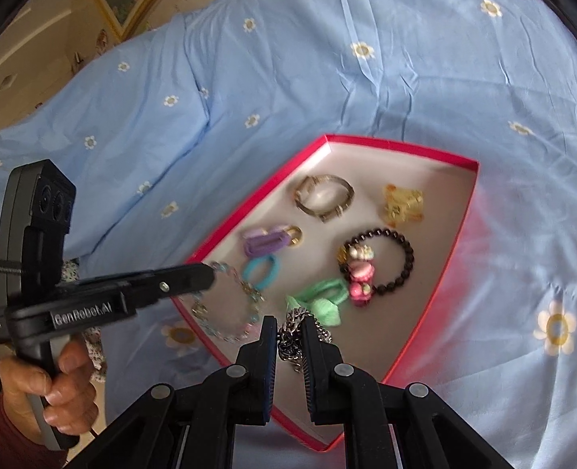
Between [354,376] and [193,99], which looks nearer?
[354,376]

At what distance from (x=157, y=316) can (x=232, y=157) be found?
361mm

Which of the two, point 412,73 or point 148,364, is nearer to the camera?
point 148,364

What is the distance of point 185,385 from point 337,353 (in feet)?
0.469

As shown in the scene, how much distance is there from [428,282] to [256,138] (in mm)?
462

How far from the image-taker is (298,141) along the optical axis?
438 millimetres

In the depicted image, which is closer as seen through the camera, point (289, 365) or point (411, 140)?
point (289, 365)

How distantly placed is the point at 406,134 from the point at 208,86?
66.7cm

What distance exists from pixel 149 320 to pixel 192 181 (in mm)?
354

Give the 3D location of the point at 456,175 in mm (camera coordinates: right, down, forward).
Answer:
(183, -69, 220)

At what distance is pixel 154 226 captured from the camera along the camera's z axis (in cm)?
44.5

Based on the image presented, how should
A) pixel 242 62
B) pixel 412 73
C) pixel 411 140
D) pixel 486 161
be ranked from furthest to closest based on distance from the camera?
pixel 242 62
pixel 412 73
pixel 411 140
pixel 486 161

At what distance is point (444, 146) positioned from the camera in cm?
25.8

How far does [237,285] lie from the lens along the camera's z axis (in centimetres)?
23.0

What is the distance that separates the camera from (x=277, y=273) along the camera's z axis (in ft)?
0.735

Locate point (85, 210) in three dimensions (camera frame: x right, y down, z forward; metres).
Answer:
(-0.555, -0.084, 0.505)

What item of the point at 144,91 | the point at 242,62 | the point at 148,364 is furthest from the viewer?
the point at 144,91

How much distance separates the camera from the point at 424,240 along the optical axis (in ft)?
0.618

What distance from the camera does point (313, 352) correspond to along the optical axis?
0.089 meters

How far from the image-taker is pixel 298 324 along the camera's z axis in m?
0.119

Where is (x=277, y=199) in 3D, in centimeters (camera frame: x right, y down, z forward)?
(-1.4, -4.3, 30.0)

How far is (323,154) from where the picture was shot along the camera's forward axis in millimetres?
333

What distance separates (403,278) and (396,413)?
124 mm
